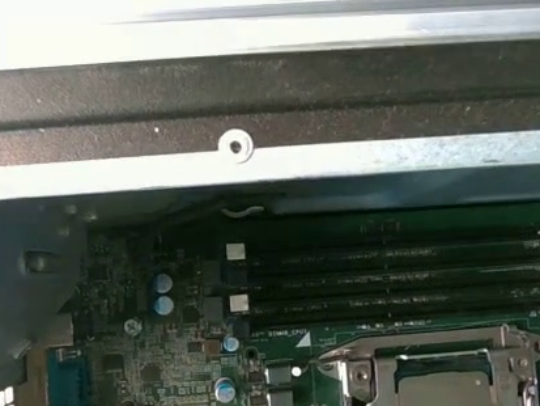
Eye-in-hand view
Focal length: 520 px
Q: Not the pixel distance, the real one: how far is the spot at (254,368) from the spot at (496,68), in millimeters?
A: 168 mm
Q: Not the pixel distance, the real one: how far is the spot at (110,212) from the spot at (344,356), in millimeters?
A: 113 mm
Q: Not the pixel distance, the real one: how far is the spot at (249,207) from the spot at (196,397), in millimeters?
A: 84 mm
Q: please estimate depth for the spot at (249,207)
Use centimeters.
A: 20.4 cm
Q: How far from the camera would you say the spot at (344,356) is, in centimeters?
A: 21.6 cm
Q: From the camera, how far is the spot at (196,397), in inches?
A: 8.4 in
